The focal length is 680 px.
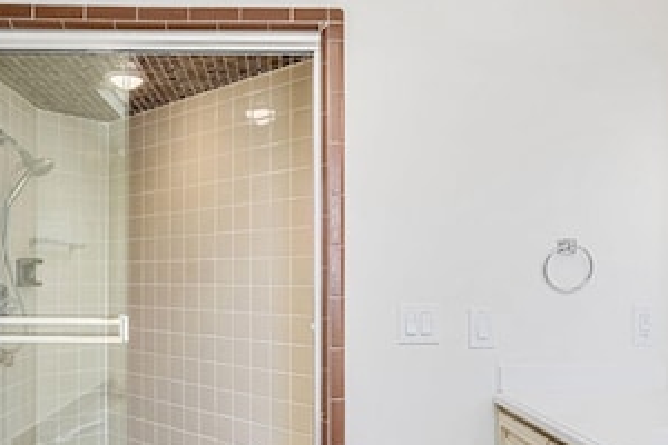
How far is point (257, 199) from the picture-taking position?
9.18ft

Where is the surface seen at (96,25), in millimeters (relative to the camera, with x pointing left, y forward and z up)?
(728, 2096, 592)

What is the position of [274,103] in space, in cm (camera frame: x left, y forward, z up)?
(24, 270, 46)

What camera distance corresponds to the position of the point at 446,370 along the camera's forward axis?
2098mm

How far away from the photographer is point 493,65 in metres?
2.21

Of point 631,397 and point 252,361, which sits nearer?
point 631,397

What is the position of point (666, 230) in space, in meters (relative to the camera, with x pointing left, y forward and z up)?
(-1.04, 2.20, -0.03)

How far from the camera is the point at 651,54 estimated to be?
7.38 feet

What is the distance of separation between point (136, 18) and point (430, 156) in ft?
3.25

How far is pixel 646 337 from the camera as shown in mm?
2165

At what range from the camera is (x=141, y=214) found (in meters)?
2.63

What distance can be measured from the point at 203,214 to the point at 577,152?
1475 mm

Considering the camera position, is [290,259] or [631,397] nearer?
[631,397]

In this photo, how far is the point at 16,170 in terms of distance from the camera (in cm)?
232

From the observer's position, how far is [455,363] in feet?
6.90

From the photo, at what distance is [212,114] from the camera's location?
2799 mm

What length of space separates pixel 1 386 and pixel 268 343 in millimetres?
1004

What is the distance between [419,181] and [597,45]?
2.32 ft

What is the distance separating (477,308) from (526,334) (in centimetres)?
18

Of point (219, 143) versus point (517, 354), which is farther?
point (219, 143)

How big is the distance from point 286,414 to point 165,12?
1518 millimetres
